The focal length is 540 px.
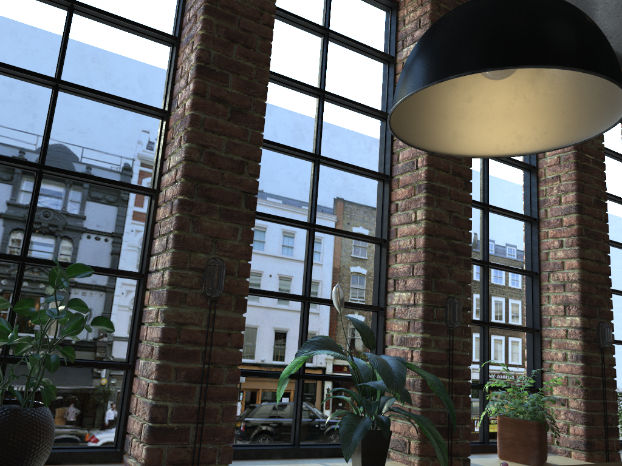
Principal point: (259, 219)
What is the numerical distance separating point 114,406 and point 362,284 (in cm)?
129

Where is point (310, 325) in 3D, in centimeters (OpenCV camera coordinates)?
(23, 49, 246)

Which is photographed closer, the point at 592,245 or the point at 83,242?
the point at 83,242

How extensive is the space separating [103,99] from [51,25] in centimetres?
34

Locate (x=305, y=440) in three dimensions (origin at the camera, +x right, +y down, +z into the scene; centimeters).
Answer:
(20, 98, 236)

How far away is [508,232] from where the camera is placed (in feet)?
10.7

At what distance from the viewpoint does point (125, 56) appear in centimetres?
221

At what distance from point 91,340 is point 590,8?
10.6 ft

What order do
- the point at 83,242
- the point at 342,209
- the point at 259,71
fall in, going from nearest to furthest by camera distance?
1. the point at 83,242
2. the point at 259,71
3. the point at 342,209

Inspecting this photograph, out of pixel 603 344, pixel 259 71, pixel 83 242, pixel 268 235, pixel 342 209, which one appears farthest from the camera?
pixel 603 344

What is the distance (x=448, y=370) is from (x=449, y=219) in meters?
0.71

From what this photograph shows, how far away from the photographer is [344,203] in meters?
2.66

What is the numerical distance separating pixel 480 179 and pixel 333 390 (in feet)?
5.65

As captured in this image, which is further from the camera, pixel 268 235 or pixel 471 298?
pixel 471 298

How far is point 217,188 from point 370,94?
4.13 feet

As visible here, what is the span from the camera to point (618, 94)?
4.02ft

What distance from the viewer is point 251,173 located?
2.08 m

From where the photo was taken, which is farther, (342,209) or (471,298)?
(471,298)

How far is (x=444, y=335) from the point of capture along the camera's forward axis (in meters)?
2.46

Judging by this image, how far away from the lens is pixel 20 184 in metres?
1.94

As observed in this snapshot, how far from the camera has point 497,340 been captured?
3.06 m

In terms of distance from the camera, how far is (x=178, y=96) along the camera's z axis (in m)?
2.16

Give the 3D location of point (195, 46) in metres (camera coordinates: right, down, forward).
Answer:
(-0.26, -0.68, 2.10)
